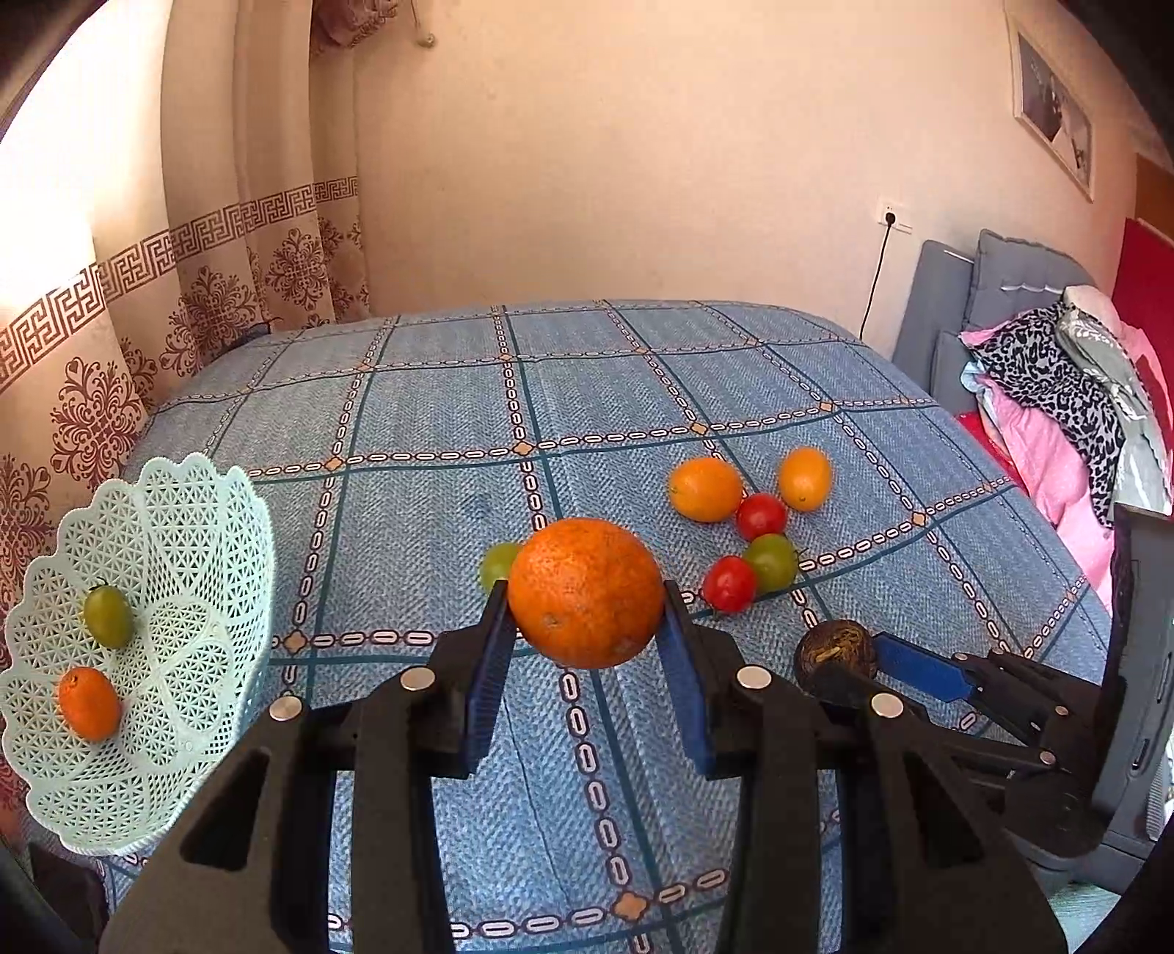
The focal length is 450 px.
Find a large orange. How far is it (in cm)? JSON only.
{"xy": [585, 594], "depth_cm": 9.7}
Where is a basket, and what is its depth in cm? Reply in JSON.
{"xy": [210, 514], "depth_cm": 18.3}
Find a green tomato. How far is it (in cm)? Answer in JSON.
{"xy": [772, 558], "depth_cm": 20.7}
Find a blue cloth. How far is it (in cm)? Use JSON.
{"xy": [413, 442], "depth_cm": 28.8}
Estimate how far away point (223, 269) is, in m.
0.404
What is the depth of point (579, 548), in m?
0.101
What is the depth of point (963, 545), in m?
0.228
